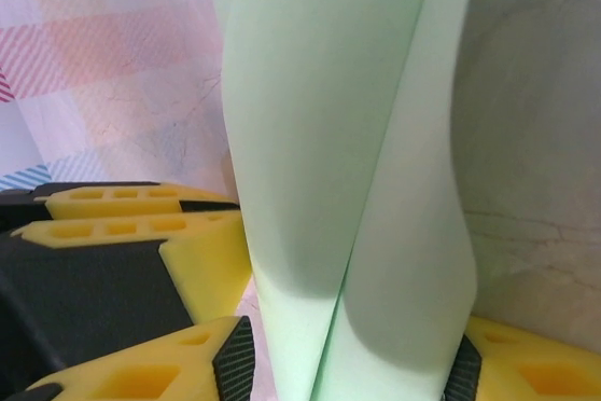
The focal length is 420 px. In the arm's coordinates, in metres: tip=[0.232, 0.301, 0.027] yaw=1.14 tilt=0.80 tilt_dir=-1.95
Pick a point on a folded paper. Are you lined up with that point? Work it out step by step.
Folded paper: at (344, 133)
Going straight down, the gripper lands at: (348, 334)
Gap right in the picture ≈ -0.007 m
Gap up in the picture ≈ 0.044 m
Picture right, in the arm's axes = (cos(yaw), sin(yaw)) = (cos(1.14), sin(1.14)) = (0.418, 0.909)
Picture up, in the arm's axes = (-sin(yaw), cos(yaw)) = (-0.909, 0.418)
Move = gap right · picture right + gap up · picture up = -0.007 · (0.418, 0.909) + 0.044 · (-0.909, 0.418) = (-0.043, 0.012) m
Goal = tip + move = (0.232, 0.301) + (-0.043, 0.012) = (0.189, 0.313) m
Distance to move = √((-0.043)² + 0.012²) = 0.045 m
Lined up (within 0.02 m)? 0.045 ≥ 0.02, so no
